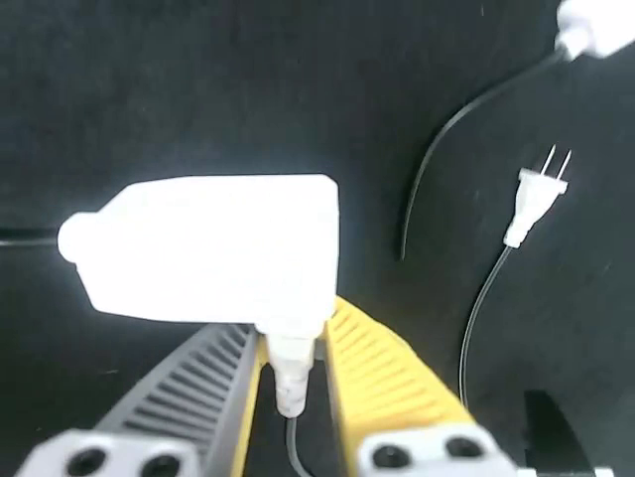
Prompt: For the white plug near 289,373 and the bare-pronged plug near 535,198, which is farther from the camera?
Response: bare-pronged plug

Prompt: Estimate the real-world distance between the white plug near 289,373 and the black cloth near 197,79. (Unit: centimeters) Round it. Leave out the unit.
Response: 11

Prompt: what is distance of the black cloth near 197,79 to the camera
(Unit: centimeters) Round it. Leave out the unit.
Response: 16

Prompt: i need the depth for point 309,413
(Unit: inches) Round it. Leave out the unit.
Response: 10

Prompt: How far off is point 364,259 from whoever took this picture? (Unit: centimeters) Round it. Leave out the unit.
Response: 23

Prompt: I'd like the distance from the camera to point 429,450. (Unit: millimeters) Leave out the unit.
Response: 73

